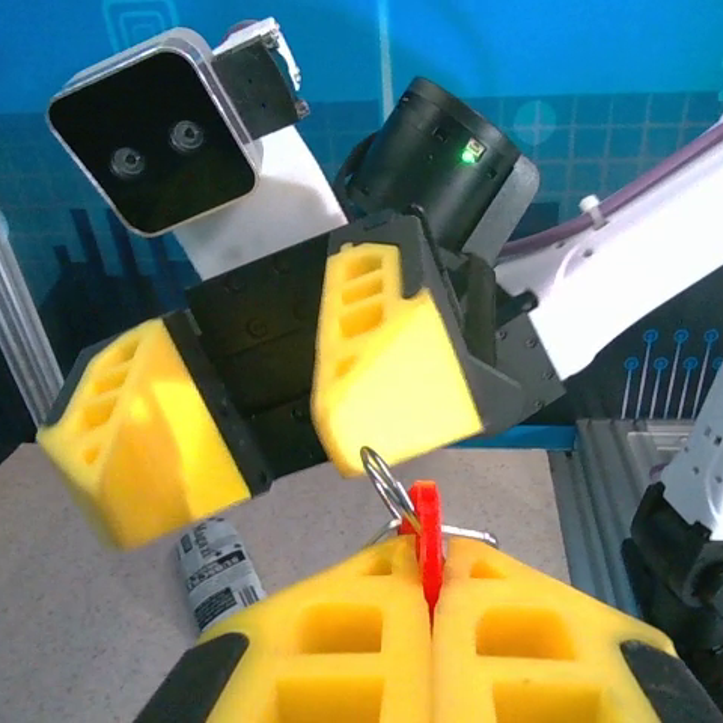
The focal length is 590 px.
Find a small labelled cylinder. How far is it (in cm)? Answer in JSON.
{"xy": [217, 570], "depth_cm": 54.0}
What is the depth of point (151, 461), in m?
0.130
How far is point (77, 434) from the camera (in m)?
0.128
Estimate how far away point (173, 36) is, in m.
0.146
